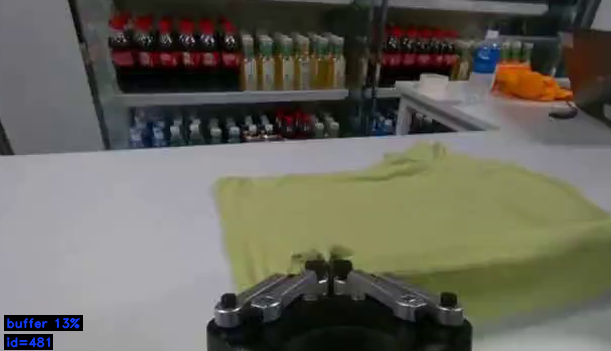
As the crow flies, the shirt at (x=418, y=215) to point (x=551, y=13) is 66.6 inches.
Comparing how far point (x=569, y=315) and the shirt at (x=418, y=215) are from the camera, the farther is the shirt at (x=418, y=215).
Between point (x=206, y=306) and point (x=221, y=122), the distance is 49.2 inches.
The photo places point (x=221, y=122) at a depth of 57.4 inches.
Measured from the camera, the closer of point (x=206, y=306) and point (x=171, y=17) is point (x=206, y=306).
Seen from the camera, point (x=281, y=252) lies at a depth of 14.0 inches.
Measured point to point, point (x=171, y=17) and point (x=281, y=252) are 52.7 inches apart.
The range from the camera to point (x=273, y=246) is 14.4 inches.
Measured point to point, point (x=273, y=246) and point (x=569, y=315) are 11.2 inches apart.
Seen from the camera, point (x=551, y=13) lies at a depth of 60.5 inches.
